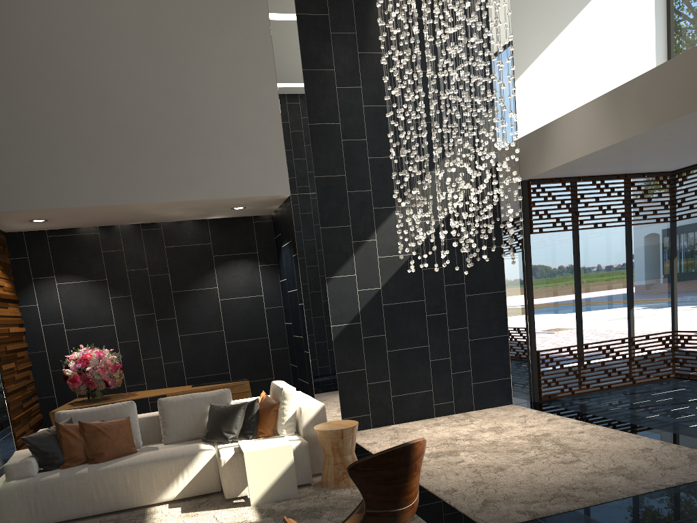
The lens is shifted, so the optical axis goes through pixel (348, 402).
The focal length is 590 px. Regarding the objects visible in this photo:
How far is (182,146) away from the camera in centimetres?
616

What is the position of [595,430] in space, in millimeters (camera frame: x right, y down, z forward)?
(2526, 280, 5991)

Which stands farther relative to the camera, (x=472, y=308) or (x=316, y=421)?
(x=472, y=308)

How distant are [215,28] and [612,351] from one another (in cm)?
617

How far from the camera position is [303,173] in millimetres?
6551

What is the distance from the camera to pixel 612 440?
5.54 meters

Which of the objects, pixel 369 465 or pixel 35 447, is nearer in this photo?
pixel 369 465

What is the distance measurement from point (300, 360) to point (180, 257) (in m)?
2.04

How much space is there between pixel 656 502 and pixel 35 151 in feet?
20.8

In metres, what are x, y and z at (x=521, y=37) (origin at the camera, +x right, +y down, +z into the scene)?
(2.09, -4.40, 7.07)

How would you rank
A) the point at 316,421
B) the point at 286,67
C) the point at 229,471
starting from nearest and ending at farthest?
the point at 229,471
the point at 316,421
the point at 286,67

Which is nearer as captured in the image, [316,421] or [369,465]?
[369,465]

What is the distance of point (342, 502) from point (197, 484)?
1.36m

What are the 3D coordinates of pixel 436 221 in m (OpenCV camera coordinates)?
(1.06, -2.18, 7.07)

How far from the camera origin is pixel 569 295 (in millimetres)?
7733

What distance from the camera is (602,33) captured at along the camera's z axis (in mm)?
7372

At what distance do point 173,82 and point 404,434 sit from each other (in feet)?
14.6

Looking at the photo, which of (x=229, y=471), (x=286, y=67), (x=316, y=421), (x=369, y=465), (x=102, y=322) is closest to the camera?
(x=369, y=465)

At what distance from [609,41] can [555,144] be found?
2.10 meters

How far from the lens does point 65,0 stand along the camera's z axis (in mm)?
5685

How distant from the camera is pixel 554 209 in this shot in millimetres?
7385

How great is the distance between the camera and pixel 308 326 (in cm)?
679

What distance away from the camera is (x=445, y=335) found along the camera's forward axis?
730cm
